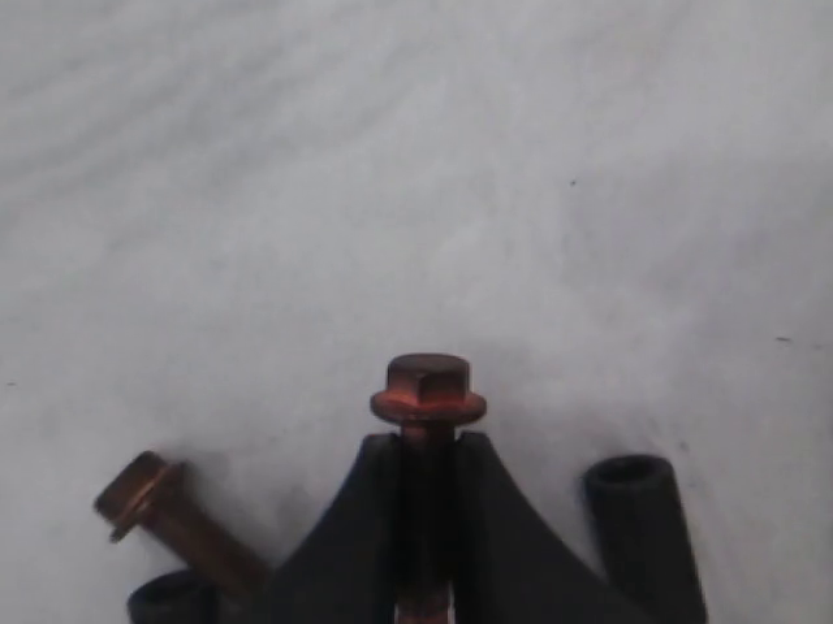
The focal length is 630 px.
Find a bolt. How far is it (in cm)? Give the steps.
Pixel: (149, 497)
Endpoints: (122, 471), (219, 588)
Size in the image = √((219 − 122)² + (588 − 471)²) = 152 px
True size ≈ 3.3 cm
Depth = focal length × true size / size in the image = 630 × 3.3 / 152 = 13.7 cm
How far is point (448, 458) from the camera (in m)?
0.096
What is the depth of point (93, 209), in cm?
13.4
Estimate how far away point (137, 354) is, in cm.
13.9
